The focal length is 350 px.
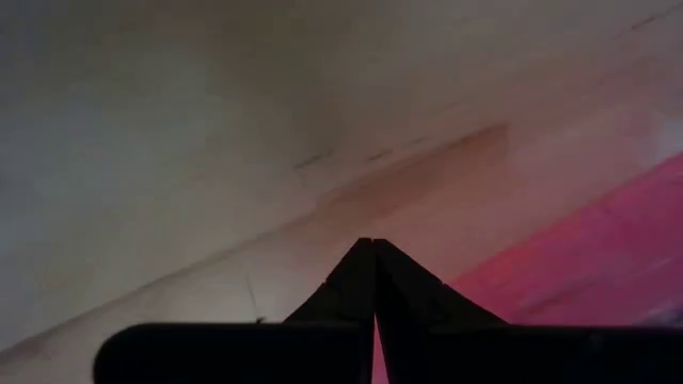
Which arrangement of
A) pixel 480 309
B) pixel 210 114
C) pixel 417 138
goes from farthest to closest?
pixel 417 138, pixel 210 114, pixel 480 309

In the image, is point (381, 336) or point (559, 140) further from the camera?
point (559, 140)

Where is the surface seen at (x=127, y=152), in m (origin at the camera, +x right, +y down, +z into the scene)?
(-0.055, -0.011, 0.087)

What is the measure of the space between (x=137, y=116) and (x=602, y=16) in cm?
12.7

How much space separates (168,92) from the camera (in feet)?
0.266

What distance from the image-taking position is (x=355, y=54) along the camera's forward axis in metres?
0.087

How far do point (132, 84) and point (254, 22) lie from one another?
3.1 centimetres

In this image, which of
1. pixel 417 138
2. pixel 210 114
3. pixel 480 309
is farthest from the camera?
pixel 417 138

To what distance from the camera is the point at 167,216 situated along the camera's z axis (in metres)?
0.102

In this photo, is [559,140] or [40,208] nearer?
[40,208]

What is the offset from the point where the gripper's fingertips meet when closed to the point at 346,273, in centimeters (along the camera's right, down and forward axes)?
(-1.0, -0.2, -3.2)

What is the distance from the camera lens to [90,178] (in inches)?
3.51

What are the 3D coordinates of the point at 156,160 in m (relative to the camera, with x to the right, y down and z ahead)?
(-0.050, -0.009, 0.091)

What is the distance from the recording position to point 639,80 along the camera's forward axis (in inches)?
4.55

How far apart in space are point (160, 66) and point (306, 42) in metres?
0.034

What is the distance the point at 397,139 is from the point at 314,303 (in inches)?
2.44

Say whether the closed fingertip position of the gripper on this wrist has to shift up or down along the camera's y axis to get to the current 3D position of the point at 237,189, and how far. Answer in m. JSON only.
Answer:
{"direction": "up", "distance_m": 0.021}

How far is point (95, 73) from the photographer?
0.245 feet

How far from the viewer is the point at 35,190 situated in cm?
8.7

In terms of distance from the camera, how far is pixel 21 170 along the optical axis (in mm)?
83

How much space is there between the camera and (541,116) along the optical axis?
0.117 metres

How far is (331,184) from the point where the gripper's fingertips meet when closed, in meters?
0.027

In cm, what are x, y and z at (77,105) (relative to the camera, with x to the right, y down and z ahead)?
(-6.1, -2.1, 7.8)

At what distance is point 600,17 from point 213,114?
0.109 m

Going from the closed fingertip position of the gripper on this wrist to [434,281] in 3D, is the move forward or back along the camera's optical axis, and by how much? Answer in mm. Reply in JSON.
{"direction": "back", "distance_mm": 36}

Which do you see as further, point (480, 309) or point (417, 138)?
point (417, 138)
